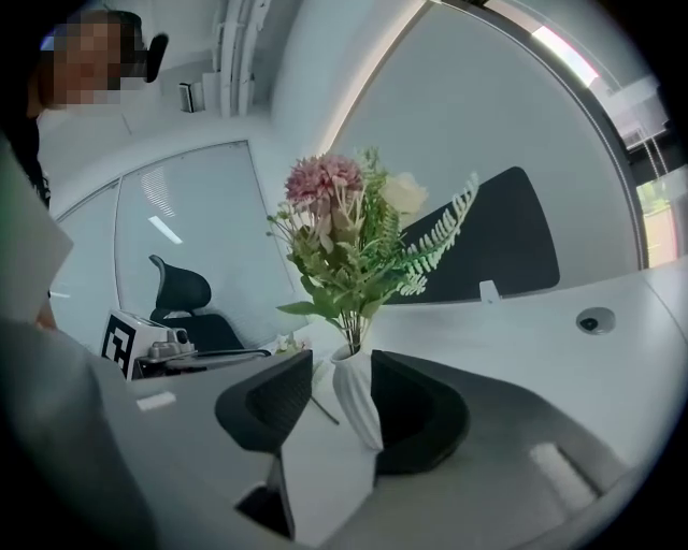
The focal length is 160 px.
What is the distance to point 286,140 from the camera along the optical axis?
3.239 feet

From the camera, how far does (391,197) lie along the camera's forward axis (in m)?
0.115

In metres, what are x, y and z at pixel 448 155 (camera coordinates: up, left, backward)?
(0.349, -0.318, -0.376)

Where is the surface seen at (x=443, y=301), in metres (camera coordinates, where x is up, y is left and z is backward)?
(-0.085, -0.280, -0.408)

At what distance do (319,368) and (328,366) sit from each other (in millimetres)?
24

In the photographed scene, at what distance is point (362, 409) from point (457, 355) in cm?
18.4

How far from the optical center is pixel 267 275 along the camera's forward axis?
3.044ft

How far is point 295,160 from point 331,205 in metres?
1.150

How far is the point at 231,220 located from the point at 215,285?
0.415 m

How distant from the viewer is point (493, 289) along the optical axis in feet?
0.901

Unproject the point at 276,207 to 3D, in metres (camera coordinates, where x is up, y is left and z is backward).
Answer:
(0.425, 0.446, -1.007)

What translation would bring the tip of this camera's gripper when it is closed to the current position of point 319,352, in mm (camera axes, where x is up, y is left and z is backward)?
(-197, 64, -353)

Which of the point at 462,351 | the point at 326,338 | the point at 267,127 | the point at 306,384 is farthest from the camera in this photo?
the point at 267,127

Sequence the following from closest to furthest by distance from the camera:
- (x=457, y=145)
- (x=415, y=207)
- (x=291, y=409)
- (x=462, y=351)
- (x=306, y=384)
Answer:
(x=291, y=409) < (x=306, y=384) < (x=415, y=207) < (x=462, y=351) < (x=457, y=145)

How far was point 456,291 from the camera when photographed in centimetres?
36.4

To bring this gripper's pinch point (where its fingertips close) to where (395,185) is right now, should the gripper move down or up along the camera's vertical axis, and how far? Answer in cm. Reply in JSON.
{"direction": "up", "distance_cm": 11.9}

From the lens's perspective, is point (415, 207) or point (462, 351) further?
point (462, 351)

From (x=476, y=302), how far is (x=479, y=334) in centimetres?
13.4

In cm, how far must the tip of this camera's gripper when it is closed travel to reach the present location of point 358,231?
8.9

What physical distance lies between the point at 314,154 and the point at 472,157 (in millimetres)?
874

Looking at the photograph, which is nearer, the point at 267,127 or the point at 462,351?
the point at 462,351

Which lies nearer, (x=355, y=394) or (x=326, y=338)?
(x=355, y=394)

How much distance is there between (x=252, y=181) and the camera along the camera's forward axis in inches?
39.18

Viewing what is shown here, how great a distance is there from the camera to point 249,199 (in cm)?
96.8

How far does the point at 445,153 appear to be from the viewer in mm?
380

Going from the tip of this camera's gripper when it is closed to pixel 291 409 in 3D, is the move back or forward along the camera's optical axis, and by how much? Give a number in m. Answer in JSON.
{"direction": "back", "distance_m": 0.032}

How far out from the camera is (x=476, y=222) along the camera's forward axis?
271mm
